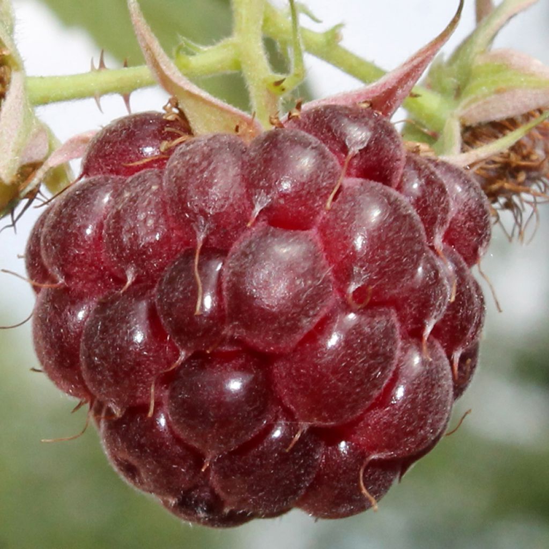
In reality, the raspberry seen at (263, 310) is 16 millimetres wide.
